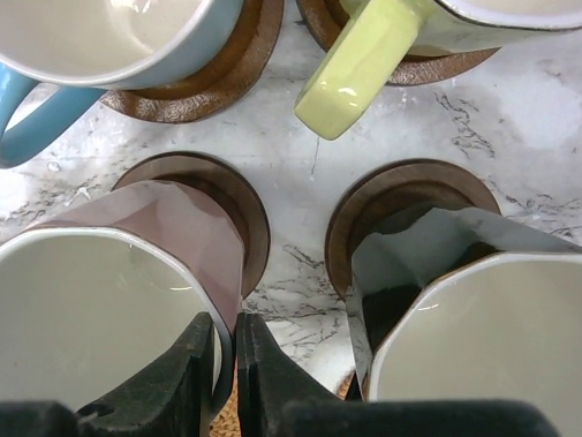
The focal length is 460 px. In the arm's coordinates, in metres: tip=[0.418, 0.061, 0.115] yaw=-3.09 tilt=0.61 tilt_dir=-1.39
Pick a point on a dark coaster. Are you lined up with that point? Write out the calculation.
Dark coaster: pixel (226, 78)
Where the gripper would land if lowered vertically: (246, 252)
Offset right in the image: about -0.010 m
Offset up in the image: about 0.084 m
Image right, in the arm's axes = (cos(yaw), sin(yaw)) = (cos(-3.09), sin(-3.09)) = (-0.999, -0.052)
Image up, in the arm's axes = (-sin(yaw), cos(yaw)) = (0.052, -0.999)
Move = offset right * image right + offset up * image up = -0.010 * (-0.999, -0.052) + 0.084 * (0.052, -0.999) = (0.014, -0.083) m
Target = tip + move = (0.418, 0.061) + (0.014, -0.083) = (0.432, -0.022) m
Length of the move = sqrt(0.014^2 + (-0.083)^2) = 0.084 m
Lined up (within 0.02 m)? 0.084 >= 0.02, so no
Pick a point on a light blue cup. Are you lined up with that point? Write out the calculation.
Light blue cup: pixel (90, 40)
Where the gripper would land if lowered vertically: (246, 252)
Offset right in the image: about -0.056 m
Offset up in the image: about 0.093 m
Image right, in the arm's axes = (cos(yaw), sin(yaw)) = (cos(-3.09), sin(-3.09)) = (-0.999, -0.052)
Image up, in the arm's axes = (-sin(yaw), cos(yaw)) = (0.052, -0.999)
Move = offset right * image right + offset up * image up = -0.056 * (-0.999, -0.052) + 0.093 * (0.052, -0.999) = (0.061, -0.090) m
Target = tip + move = (0.418, 0.061) + (0.061, -0.090) = (0.479, -0.029) m
Length of the move = sqrt(0.061^2 + (-0.090)^2) = 0.109 m
Lined up (within 0.02 m)? 0.109 >= 0.02, so no
